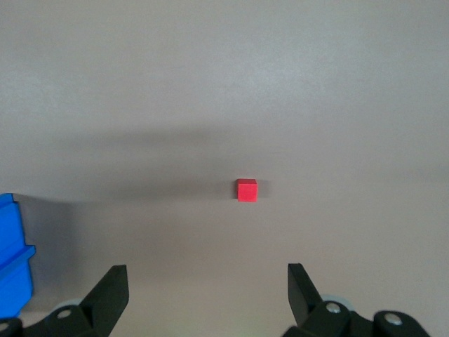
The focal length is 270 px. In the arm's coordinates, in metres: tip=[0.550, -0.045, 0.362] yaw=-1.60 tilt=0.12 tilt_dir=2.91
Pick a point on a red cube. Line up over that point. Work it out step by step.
Red cube: at (247, 190)
Going straight down, the gripper lands at: (223, 155)
Offset right in the image: about 0.045 m
Offset up in the image: about -0.060 m
Image right, in the arm's axes = (cos(yaw), sin(yaw)) = (cos(-1.60), sin(-1.60)) = (-0.029, -1.000)
Image up, in the arm's axes = (-sin(yaw), cos(yaw)) = (1.000, -0.029)
Move = offset right * image right + offset up * image up = 0.045 * (-0.029, -1.000) + (-0.060) * (1.000, -0.029) = (-0.061, -0.043) m
New position = tip + move = (0.550, -0.045) + (-0.061, -0.043) = (0.489, -0.088) m
Distance to move = sqrt((-0.061)^2 + (-0.043)^2) = 0.075 m
Already lined up (within 0.02 m)? 0.075 >= 0.02, so no
